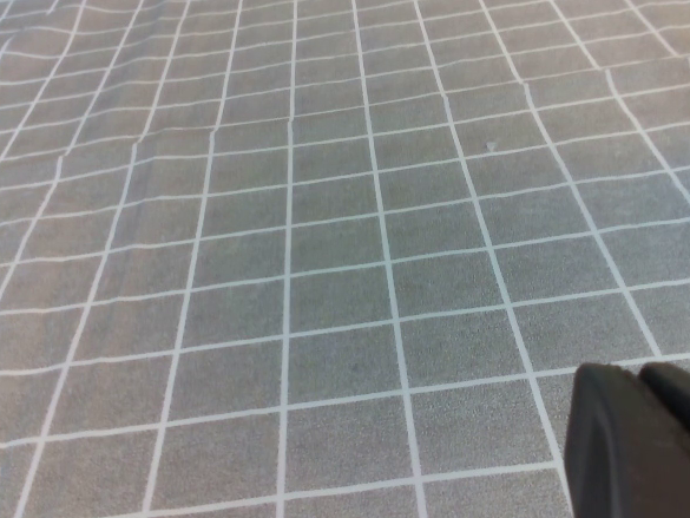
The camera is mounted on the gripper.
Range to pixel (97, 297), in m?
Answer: about 0.356 m
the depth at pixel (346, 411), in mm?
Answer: about 283 mm
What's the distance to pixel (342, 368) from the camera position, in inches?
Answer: about 11.8 in
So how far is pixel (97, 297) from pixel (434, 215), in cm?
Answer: about 17.5 cm
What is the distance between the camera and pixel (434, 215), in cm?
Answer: about 37.2 cm
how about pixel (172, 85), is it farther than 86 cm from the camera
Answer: no
